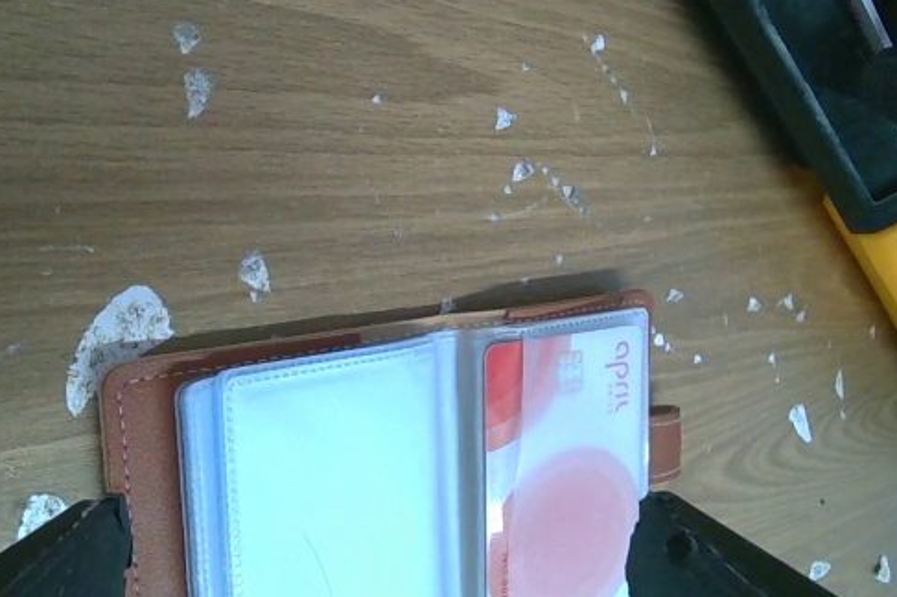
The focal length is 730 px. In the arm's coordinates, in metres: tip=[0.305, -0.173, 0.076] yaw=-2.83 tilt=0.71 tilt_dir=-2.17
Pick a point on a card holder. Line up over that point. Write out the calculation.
Card holder: at (407, 509)
Where the gripper would land: (219, 453)
Offset right in the image: about 0.047 m
Offset up in the image: about -0.021 m
Image right, in the arm's axes = (cos(yaw), sin(yaw)) = (cos(-2.83), sin(-2.83)) = (-0.952, -0.307)
Image up, in the arm's axes = (-sin(yaw), cos(yaw)) = (0.307, -0.952)
Move = offset right * image right + offset up * image up = 0.047 * (-0.952, -0.307) + (-0.021) * (0.307, -0.952) = (-0.051, 0.006) m
Goal = tip + move = (0.305, -0.173) + (-0.051, 0.006) = (0.254, -0.167) m
Distance to move = sqrt((-0.051)^2 + 0.006^2) = 0.051 m
Lined up before the move (within 0.02 m)? 0.051 >= 0.02, so no
